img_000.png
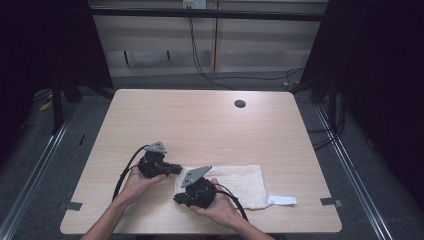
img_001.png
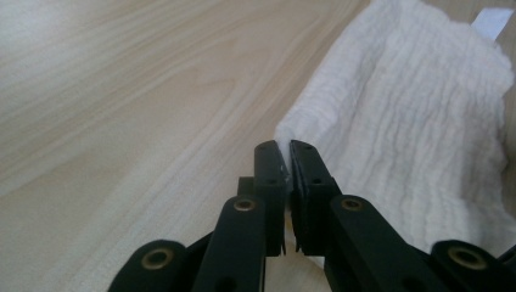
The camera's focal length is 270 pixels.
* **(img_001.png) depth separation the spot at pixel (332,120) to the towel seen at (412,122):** 3.4cm.
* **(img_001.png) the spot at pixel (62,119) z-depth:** 12.2cm.
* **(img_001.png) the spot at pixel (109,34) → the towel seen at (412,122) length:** 19.9cm.
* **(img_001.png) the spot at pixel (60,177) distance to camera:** 11.0cm.
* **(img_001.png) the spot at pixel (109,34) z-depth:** 15.4cm.
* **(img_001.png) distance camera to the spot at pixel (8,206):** 10.1cm.
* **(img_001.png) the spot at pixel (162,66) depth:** 15.3cm.
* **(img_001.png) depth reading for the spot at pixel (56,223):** 10.2cm.
